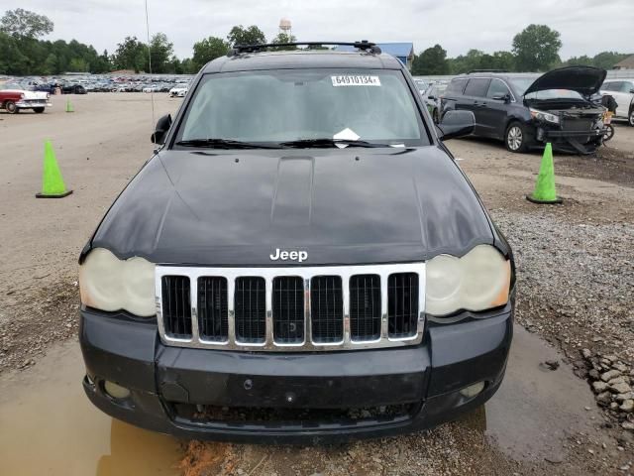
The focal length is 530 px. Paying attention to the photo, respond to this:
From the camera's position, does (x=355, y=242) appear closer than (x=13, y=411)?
Yes

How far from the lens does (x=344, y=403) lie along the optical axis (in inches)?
80.0

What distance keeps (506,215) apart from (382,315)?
5.30 m

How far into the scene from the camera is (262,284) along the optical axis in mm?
2080

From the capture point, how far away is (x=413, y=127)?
3400mm

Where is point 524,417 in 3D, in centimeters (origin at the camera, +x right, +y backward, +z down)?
(110, -281, 95)

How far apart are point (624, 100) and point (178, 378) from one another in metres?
21.1

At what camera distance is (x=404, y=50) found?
119ft

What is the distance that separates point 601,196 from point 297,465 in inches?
293

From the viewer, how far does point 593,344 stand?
355cm

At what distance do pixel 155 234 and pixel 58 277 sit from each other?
2.96 m

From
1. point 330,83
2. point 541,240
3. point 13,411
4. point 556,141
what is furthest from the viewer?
point 556,141

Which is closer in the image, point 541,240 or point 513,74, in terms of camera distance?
point 541,240

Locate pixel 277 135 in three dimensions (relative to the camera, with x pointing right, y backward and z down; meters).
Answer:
(-0.24, -3.31, -0.64)

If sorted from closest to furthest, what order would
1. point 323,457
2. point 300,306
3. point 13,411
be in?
point 300,306, point 323,457, point 13,411

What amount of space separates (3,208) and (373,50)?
5.80 m

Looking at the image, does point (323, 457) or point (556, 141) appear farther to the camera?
point (556, 141)

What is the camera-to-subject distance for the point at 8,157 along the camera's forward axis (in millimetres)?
12203

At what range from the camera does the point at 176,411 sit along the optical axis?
2.17 meters

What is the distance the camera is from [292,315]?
2.09m

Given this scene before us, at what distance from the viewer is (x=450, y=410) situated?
217 cm

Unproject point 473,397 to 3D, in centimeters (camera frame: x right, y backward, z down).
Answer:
(65, -222, 66)

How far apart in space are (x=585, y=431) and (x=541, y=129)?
10.5 meters
